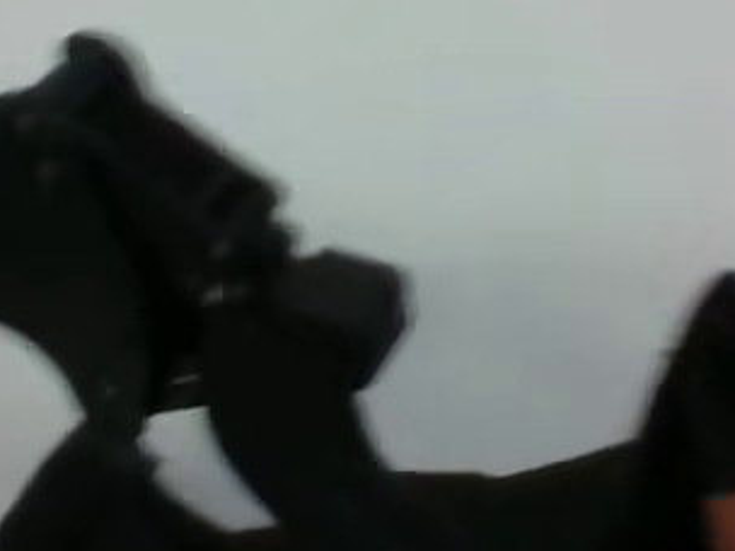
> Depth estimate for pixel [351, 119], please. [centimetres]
50.5 centimetres
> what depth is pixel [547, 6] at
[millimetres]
552 millimetres
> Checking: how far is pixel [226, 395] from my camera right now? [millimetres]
224 millimetres
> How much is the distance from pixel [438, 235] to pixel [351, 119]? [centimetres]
5.9 centimetres
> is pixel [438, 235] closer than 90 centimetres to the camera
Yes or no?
yes
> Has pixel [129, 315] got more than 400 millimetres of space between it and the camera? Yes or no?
no
